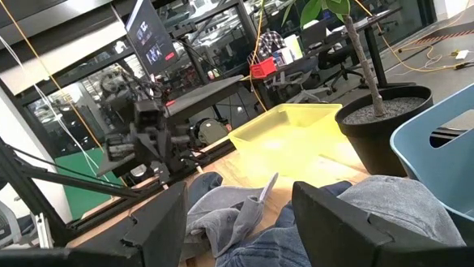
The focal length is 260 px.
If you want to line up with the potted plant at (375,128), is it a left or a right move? The potted plant at (375,128)? right.
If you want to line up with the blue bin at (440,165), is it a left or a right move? The blue bin at (440,165)? right.
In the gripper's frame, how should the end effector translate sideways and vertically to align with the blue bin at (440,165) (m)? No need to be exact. It's 0.21 meters right and 0.05 meters down.
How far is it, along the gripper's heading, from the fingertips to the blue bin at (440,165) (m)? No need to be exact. The blue bin at (440,165) is 0.14 meters ahead.
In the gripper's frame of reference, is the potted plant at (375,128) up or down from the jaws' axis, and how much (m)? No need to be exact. Move 0.04 meters down.
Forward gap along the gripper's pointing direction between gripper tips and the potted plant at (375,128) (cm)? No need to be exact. Approx. 22 centimeters.
